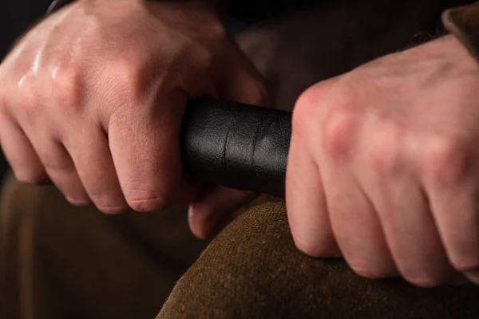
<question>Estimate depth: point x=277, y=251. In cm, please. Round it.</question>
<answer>~33 cm</answer>
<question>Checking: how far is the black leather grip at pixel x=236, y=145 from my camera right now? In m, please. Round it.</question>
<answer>~0.37 m</answer>
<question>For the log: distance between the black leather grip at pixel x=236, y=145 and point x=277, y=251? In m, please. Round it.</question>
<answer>~0.05 m</answer>
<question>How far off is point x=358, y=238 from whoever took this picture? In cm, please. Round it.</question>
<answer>~31 cm</answer>
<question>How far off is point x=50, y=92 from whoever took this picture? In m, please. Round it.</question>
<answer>~0.41 m</answer>
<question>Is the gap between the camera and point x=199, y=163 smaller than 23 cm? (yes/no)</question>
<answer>no</answer>
